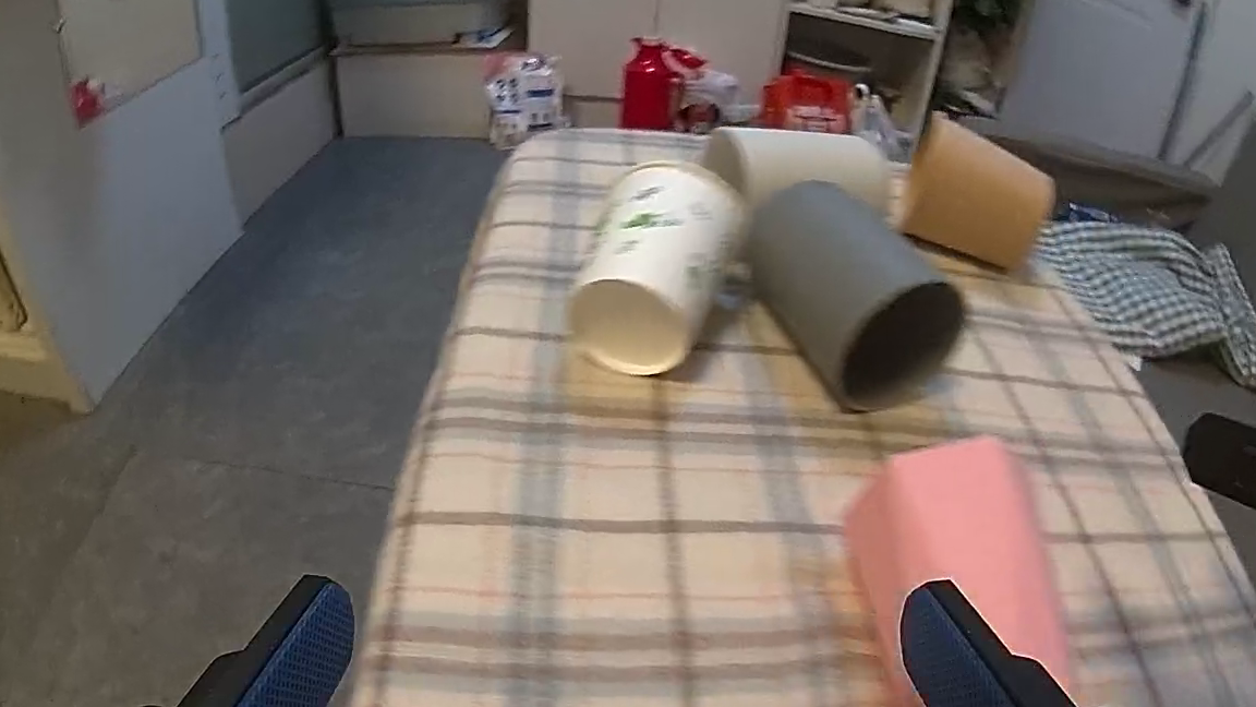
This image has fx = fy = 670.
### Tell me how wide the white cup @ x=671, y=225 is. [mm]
56 mm or so.

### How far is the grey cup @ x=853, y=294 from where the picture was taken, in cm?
About 25.8 cm from the camera.

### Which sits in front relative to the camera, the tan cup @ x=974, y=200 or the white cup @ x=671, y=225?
That's the white cup.

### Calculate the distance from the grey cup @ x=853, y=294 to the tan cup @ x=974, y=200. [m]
My estimate is 0.184 m.

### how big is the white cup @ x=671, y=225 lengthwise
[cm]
I'd put the white cup @ x=671, y=225 at 10.1 cm.

